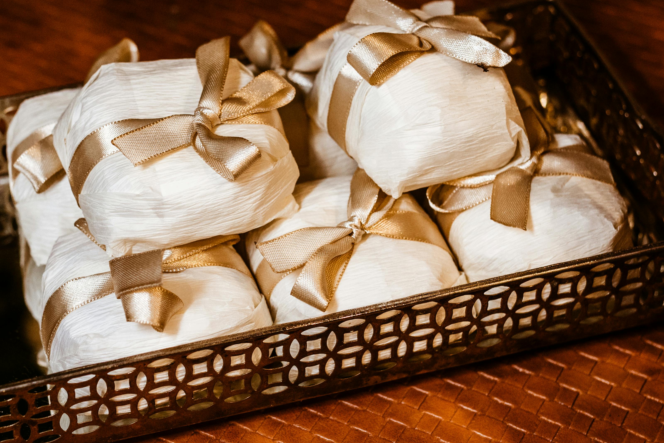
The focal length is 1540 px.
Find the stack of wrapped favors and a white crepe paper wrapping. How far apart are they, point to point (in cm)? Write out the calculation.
Stack of wrapped favors: at (290, 183), depth ≈ 52.4 cm
White crepe paper wrapping: at (174, 174), depth ≈ 49.9 cm
Difference across the image ≈ 3.8 cm
Depth difference = 52.4 - 49.9 = 2.5 cm
Straight-line distance = sqrt(difference across the image^2 + depth difference^2) = sqrt(3.8^2 + 2.5^2) = 4.5 cm
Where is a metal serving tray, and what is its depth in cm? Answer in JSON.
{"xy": [267, 358], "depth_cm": 50.7}
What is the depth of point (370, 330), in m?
0.524
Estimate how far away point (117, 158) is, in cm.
50.4
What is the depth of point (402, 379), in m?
0.547
